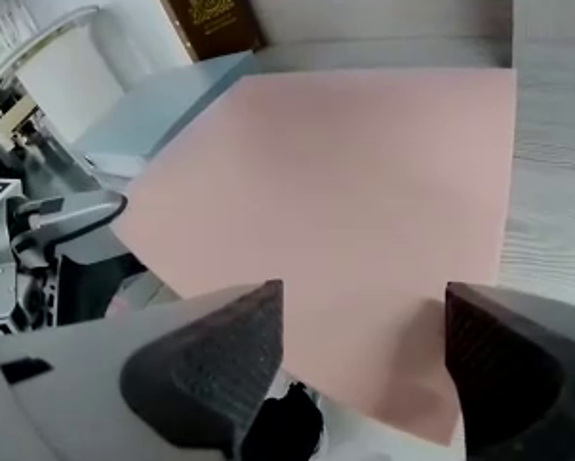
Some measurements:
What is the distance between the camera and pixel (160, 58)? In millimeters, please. Close to 1034 millimeters.
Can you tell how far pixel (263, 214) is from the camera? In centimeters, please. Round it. 15 centimeters or so.
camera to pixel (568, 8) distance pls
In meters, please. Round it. Around 0.17 meters.
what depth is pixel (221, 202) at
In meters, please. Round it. I'd say 0.16 meters.
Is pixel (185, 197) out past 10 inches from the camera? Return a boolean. False
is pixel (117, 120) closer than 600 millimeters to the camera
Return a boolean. True
